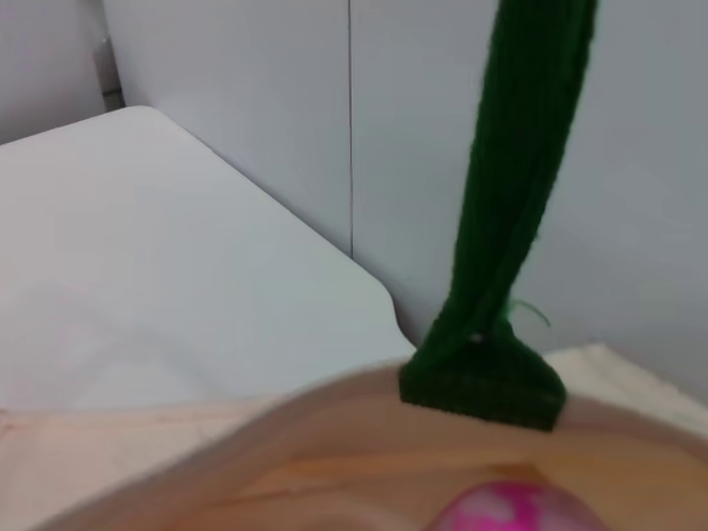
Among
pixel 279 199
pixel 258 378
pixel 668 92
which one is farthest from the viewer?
pixel 279 199

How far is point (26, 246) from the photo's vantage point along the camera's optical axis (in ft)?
1.794

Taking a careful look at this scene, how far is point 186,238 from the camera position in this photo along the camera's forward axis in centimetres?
55.6

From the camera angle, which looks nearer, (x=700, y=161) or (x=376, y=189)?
(x=700, y=161)

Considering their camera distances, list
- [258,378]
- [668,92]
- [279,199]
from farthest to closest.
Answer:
[279,199]
[258,378]
[668,92]

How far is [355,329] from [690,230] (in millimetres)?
221

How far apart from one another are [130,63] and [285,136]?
278mm

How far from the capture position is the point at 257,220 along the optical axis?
1.885 feet

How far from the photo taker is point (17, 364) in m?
0.451

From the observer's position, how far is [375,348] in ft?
1.511

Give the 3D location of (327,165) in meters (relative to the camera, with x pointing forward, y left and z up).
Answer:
(0.519, 0.018, 0.071)

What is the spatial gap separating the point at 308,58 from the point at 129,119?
29.1 cm

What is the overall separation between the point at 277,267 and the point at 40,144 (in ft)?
0.952

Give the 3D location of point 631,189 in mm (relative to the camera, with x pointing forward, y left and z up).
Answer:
(332, -126, 34)

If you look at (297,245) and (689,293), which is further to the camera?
(297,245)

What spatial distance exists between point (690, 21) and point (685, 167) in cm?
6.0

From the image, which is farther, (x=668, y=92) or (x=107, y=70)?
(x=107, y=70)

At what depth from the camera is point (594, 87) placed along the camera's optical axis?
0.326 metres

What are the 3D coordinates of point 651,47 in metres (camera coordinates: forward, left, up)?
(0.297, -0.121, 0.088)

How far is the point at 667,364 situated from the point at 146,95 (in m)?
0.570

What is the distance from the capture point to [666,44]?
292 millimetres

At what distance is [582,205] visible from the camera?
35.7 centimetres

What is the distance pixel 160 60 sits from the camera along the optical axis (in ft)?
2.235
